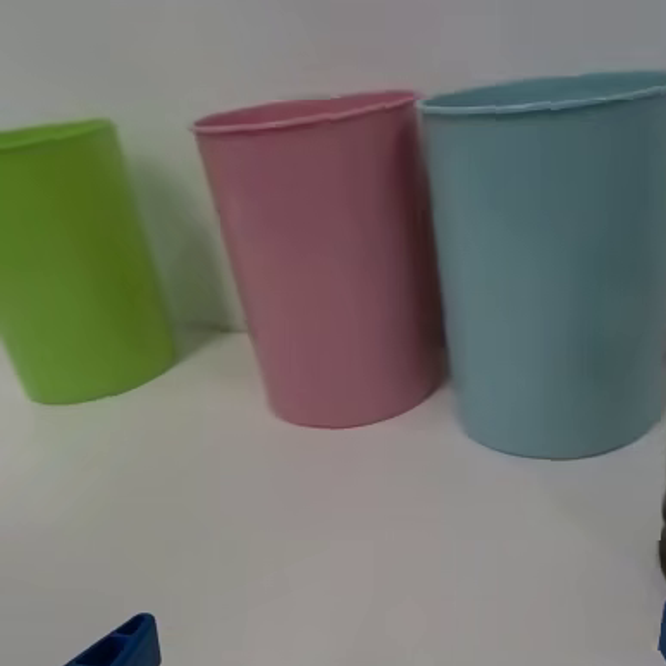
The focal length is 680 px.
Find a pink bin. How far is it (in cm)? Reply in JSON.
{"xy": [327, 236], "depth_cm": 44.8}
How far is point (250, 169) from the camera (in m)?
0.43
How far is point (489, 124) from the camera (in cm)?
35.5
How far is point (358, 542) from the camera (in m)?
0.41
